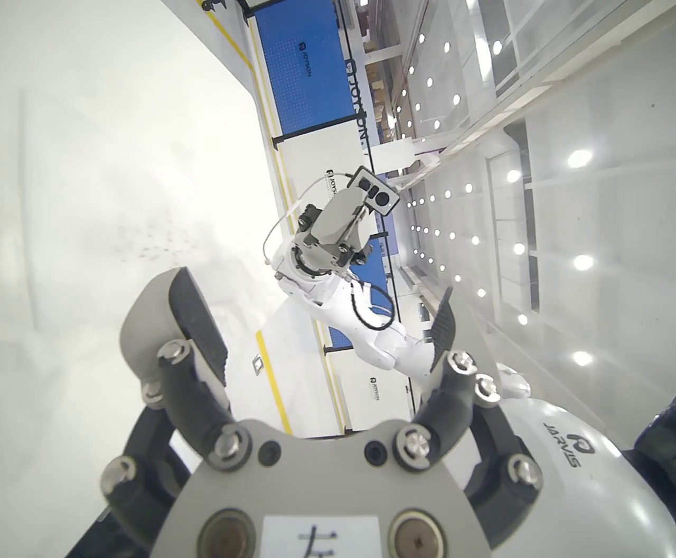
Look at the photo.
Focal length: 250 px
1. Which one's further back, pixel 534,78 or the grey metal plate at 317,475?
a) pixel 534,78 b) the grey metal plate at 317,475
a
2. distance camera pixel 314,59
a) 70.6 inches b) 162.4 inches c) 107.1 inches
c
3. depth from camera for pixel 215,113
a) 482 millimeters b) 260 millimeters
a
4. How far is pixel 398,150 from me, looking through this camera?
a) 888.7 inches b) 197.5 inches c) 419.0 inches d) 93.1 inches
b
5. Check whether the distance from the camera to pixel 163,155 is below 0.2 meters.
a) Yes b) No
b
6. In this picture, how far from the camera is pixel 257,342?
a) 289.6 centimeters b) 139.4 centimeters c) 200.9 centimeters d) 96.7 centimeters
c
